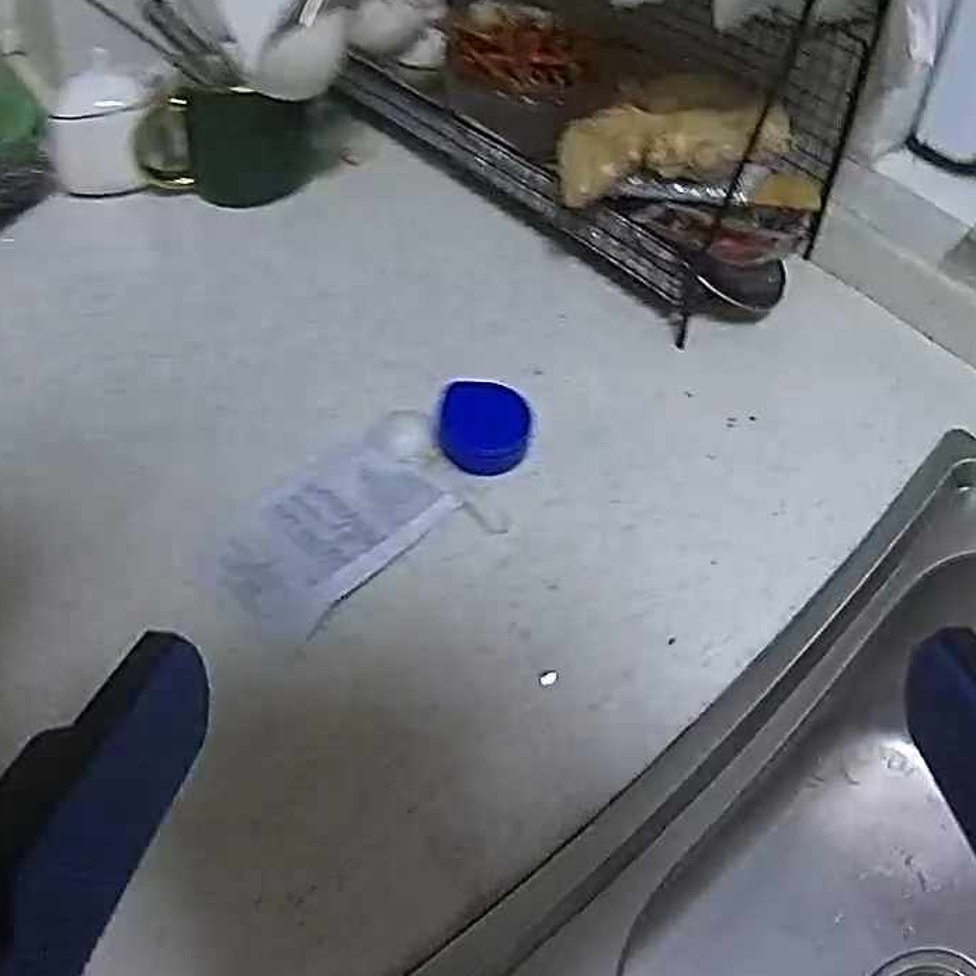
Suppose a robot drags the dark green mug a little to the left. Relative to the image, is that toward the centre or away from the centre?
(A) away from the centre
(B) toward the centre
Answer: A
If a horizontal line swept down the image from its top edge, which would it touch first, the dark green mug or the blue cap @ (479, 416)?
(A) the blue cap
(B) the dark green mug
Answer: B
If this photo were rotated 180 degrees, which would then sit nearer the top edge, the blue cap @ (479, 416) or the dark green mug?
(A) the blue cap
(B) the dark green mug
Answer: A
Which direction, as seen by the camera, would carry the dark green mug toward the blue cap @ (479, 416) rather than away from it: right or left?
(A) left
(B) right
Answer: B
